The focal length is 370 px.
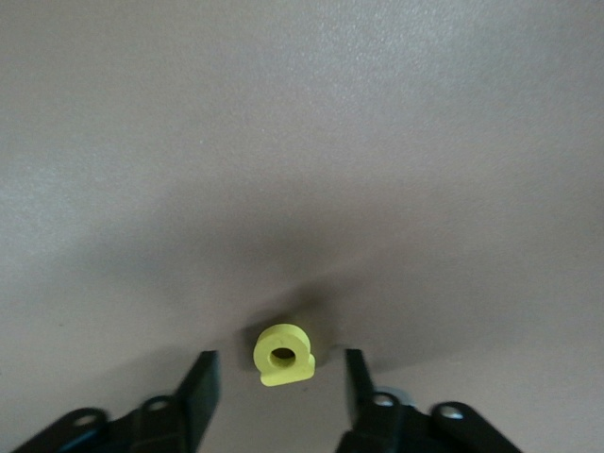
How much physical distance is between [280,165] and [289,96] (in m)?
0.026

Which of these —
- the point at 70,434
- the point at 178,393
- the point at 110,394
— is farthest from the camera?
the point at 110,394

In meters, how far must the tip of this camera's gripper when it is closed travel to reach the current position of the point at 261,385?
0.015

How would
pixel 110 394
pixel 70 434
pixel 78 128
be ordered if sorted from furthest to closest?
pixel 110 394 > pixel 78 128 > pixel 70 434

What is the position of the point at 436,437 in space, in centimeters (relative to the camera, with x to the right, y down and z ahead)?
(3.7, 5.9, 10.3)

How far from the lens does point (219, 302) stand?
6.35 inches

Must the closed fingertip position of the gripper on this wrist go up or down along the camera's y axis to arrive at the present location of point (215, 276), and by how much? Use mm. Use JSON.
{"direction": "up", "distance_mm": 43}

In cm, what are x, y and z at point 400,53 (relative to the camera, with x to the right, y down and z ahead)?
(3.5, -6.5, 13.4)

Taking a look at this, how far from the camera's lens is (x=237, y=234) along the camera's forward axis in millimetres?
153

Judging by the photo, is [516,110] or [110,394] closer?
[516,110]

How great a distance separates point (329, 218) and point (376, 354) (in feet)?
0.217

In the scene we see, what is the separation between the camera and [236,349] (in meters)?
0.166

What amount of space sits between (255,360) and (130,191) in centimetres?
8.9

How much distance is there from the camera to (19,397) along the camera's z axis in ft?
0.585

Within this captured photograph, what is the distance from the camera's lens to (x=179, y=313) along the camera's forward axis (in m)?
0.163

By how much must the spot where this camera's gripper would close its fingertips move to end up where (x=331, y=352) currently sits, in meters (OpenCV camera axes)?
(0.022, -0.007, 0.000)

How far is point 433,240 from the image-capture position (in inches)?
5.92

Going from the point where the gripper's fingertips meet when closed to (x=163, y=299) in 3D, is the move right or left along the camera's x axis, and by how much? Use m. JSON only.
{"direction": "left", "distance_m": 0.052}

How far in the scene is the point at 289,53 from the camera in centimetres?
13.6

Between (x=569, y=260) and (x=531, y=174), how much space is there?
41 mm

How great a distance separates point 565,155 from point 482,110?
1.47 inches

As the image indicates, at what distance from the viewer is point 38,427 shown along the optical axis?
0.597 ft

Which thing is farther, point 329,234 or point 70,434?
point 329,234

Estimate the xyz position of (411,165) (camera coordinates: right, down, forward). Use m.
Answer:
(0.042, -0.026, 0.143)

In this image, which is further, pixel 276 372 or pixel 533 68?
pixel 276 372

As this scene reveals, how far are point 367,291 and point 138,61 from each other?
129 mm

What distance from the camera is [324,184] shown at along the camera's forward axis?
0.147 m
